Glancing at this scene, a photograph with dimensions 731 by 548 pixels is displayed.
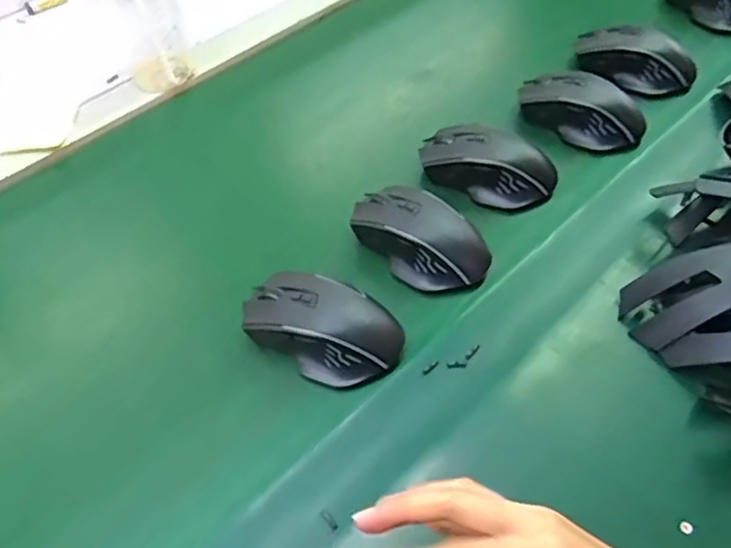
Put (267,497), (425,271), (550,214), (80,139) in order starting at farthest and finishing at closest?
(80,139) → (550,214) → (425,271) → (267,497)

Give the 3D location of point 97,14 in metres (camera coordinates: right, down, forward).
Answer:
(-0.318, -0.308, 0.772)

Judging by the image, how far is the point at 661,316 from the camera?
1.457 ft

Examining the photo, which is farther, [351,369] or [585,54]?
[585,54]

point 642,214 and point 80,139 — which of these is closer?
point 642,214

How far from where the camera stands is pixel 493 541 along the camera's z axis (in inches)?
11.26

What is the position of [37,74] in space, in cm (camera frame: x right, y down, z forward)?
(-36.2, -22.0, 71.8)

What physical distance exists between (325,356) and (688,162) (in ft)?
1.188

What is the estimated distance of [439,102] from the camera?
669mm

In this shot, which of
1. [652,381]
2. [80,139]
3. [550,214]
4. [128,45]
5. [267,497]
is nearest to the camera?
[267,497]

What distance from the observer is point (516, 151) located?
0.541 metres

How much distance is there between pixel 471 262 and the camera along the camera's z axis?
19.54 inches

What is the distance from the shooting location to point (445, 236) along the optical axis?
49.2cm

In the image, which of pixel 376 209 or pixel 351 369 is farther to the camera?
pixel 376 209

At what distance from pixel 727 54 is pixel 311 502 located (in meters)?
0.631

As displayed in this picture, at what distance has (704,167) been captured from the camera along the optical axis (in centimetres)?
56.4

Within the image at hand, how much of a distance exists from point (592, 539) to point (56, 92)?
2.157ft

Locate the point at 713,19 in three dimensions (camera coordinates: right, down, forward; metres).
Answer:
(0.372, -0.272, 0.696)

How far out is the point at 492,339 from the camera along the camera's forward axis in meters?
0.467

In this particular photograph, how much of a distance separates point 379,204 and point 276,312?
129 millimetres

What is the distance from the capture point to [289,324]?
444 millimetres

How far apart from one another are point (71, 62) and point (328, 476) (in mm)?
567

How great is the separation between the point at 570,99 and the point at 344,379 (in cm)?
33.0
